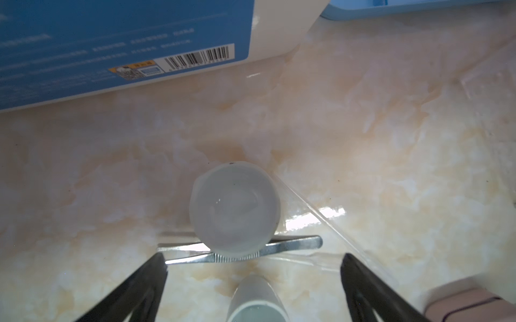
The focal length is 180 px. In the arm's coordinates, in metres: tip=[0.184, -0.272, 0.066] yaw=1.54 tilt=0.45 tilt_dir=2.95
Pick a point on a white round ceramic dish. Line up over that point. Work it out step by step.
White round ceramic dish: at (224, 219)
Spot straight below the gripper: (244, 229)
Offset right in the image ≈ -0.015 m
Offset up in the image ≈ 0.008 m
Image right, in the arm's axes = (cos(yaw), sin(yaw)) = (cos(1.54), sin(1.54)) = (0.031, 1.000)
Image up, in the arm's axes = (-sin(yaw), cos(yaw)) = (-1.000, 0.031)
Move = offset right * image right + offset up * image up = -0.015 * (0.031, 1.000) + 0.008 * (-1.000, 0.031) = (-0.008, -0.015) m
New position = tip + move = (0.184, -0.272) + (-0.008, -0.015) = (0.176, -0.287) m
Length of the move = sqrt((-0.008)^2 + (-0.015)^2) = 0.017 m
Lined up before moving (within 0.02 m)? 0.017 < 0.02, so yes
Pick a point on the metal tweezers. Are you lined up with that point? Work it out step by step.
Metal tweezers: at (280, 244)
Spot straight below the gripper: (244, 229)
Offset right in the image ≈ 0.031 m
Offset up in the image ≈ -0.017 m
Image right, in the arm's axes = (cos(yaw), sin(yaw)) = (cos(1.54), sin(1.54)) = (0.031, 1.000)
Image up, in the arm's axes = (-sin(yaw), cos(yaw)) = (-1.000, 0.031)
Move = offset right * image right + offset up * image up = 0.031 * (0.031, 1.000) + (-0.017) * (-1.000, 0.031) = (0.018, 0.030) m
New position = tip + move = (0.184, -0.272) + (0.018, 0.030) = (0.202, -0.242) m
Length of the move = sqrt(0.018^2 + 0.030^2) = 0.035 m
Lined up (within 0.02 m)? 0.035 >= 0.02, so no
